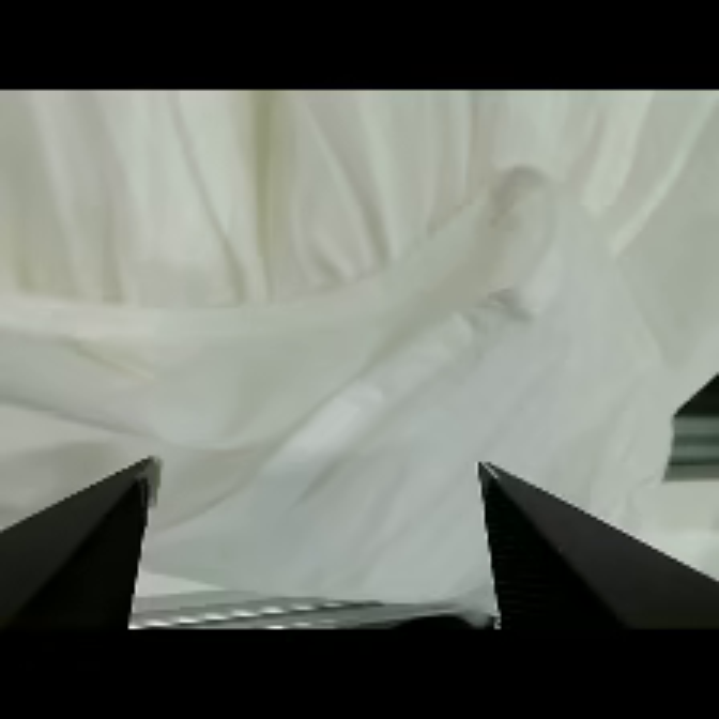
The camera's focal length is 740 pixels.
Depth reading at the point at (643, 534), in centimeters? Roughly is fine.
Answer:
The point at (643, 534) sits about 52 centimetres away.
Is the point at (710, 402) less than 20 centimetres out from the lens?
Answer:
nope
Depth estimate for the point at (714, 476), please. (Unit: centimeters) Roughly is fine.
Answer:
Looks like 51 centimetres.
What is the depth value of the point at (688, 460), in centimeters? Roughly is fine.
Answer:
The camera is 50 centimetres from the point at (688, 460).
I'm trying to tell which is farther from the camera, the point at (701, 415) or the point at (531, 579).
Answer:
The point at (701, 415) is the farther one.
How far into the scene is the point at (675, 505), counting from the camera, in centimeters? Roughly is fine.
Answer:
51 centimetres.
